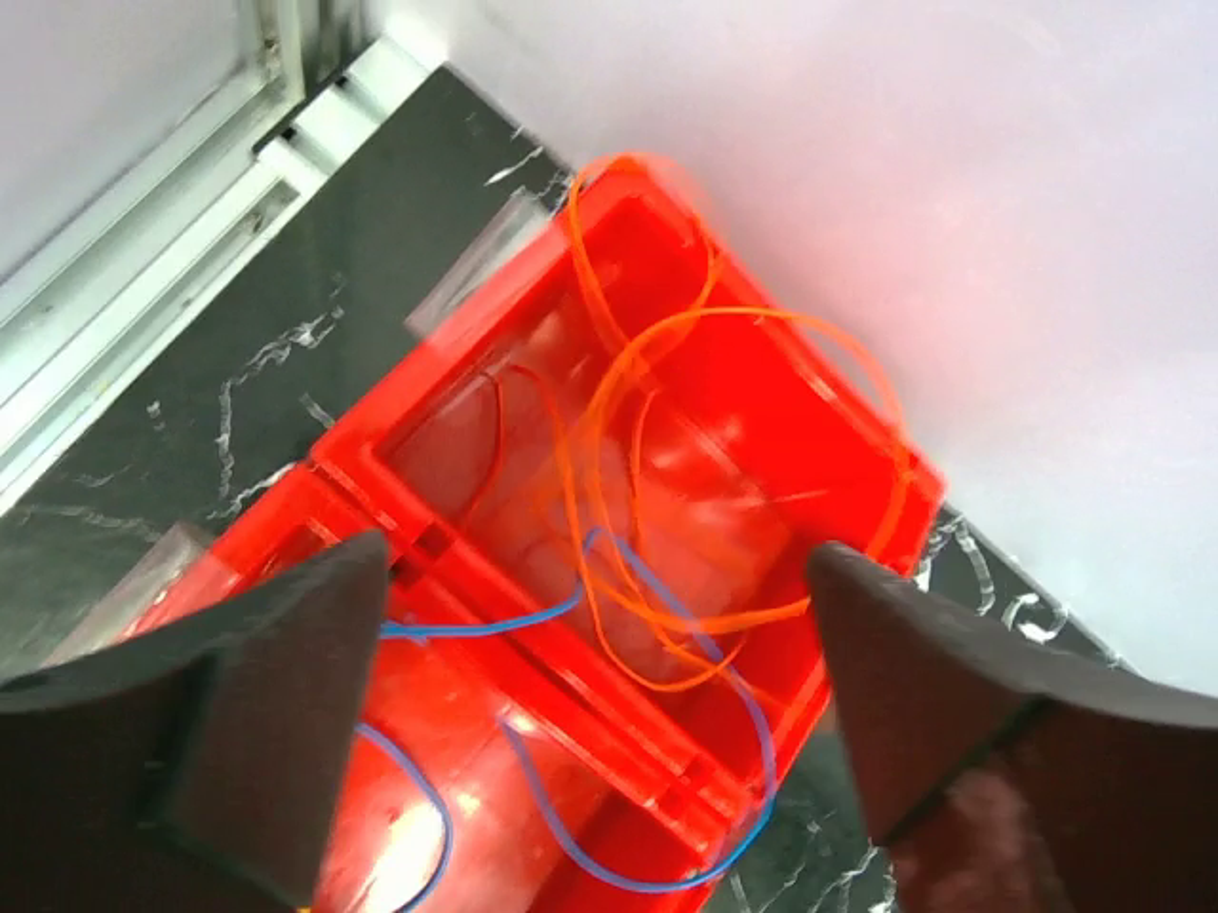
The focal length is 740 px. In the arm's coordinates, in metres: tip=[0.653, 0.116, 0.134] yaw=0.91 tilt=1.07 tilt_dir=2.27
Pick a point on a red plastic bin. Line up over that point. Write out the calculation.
Red plastic bin: pixel (764, 457)
Where the gripper would land: (486, 570)
Gap right in the picture ≈ 0.094 m
Gap up in the picture ≈ 0.042 m
Picture right, in the arm's axes = (cos(yaw), sin(yaw)) = (cos(0.91), sin(0.91)) = (0.614, 0.790)
Picture up, in the arm's axes = (-sin(yaw), cos(yaw)) = (-0.790, 0.614)
Move = gap right × picture right + gap up × picture up = 0.094 × (0.614, 0.790) + 0.042 × (-0.790, 0.614) = (0.025, 0.100) m
Target = tip + move = (0.653, 0.116) + (0.025, 0.100) = (0.678, 0.216) m
Distance to move = √(0.025² + 0.100²) = 0.103 m
Lined up before moving (within 0.02 m)? 0.103 ≥ 0.02, so no
